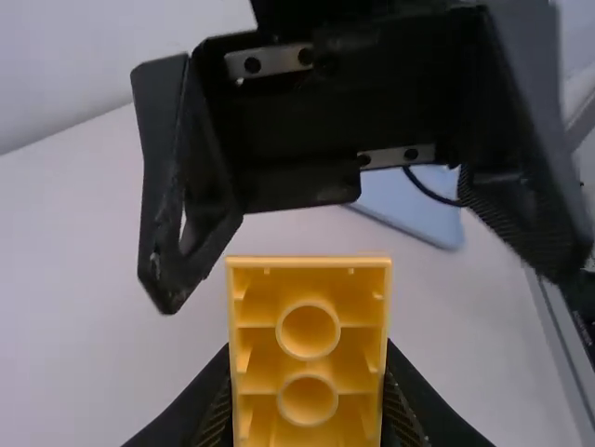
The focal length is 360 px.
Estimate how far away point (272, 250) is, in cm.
41.5
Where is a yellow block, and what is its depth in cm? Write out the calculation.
Position in the image: (310, 364)
Edge pixels: (230, 351), (386, 351)
Size in pixels = 386 − 230 = 156 px
Actual size ≈ 3.3 cm
Distance = focal length × actual size ÷ size in pixels = 360 × 3.3 ÷ 156 = 7.6 cm
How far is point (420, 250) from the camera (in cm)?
50.8
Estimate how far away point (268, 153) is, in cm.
14.7
